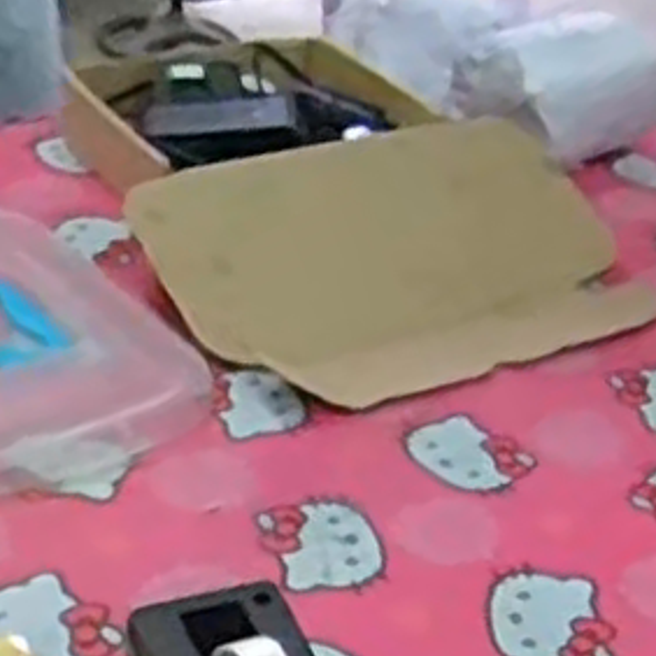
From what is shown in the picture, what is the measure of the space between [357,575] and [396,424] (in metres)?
0.168

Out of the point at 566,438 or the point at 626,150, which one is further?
the point at 626,150

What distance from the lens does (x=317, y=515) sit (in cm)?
88.4

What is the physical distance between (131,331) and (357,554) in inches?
10.18

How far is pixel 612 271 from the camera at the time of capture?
119.5 cm

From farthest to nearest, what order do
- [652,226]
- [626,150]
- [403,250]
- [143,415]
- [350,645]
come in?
[626,150]
[652,226]
[403,250]
[143,415]
[350,645]

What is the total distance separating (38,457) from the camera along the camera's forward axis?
0.888m

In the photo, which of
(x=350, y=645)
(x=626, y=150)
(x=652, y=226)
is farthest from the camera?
(x=626, y=150)

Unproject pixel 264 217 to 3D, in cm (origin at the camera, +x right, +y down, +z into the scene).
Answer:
(-4.9, -8.4, 110.9)

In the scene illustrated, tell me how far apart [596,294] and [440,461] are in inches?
11.36

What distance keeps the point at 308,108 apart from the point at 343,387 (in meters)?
0.335

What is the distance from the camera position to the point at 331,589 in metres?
0.831

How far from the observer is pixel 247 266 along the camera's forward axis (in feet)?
3.579

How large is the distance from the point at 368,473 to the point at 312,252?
0.240 meters

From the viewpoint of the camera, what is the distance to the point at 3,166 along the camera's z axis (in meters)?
1.255

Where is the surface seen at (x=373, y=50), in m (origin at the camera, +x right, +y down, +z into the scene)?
(0.045, -0.275, 1.444)

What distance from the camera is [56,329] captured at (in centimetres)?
100.9

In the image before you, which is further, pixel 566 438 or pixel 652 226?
pixel 652 226

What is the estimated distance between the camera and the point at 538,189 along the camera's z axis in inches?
48.16

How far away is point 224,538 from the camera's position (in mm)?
856

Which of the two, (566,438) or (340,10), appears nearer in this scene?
(566,438)

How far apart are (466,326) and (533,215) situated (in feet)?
0.467

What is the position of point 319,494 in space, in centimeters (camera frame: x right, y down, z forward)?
(-0.5, 10.5, 90.8)
